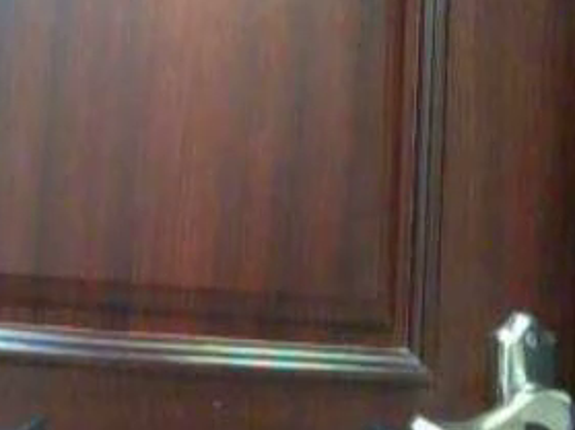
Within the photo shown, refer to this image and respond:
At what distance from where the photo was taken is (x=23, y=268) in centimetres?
45.6

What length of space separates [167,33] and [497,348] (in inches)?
11.80

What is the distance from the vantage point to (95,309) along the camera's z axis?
46.7cm

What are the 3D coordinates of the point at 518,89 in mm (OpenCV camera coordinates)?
(170, -71, 541)

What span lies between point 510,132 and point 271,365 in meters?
0.224

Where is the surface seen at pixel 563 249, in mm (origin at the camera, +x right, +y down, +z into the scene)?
(203, 20, 544)

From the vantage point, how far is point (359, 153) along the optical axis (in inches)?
20.21

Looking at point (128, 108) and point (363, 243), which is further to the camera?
point (363, 243)

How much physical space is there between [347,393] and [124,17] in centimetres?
26.4

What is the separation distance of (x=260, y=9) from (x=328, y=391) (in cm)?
21.8

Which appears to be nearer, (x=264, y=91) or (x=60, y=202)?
(x=60, y=202)

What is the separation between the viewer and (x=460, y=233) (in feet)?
1.732

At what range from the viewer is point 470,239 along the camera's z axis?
529 millimetres

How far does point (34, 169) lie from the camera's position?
460mm

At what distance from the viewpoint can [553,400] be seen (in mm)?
484

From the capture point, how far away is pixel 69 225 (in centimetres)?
46.4

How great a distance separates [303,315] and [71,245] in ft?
0.572

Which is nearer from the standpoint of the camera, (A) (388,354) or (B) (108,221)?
(B) (108,221)

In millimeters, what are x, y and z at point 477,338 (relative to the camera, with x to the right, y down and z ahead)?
(137, 69, 528)

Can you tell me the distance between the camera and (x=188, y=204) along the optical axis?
48.4cm

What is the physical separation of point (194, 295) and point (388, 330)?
0.145 meters
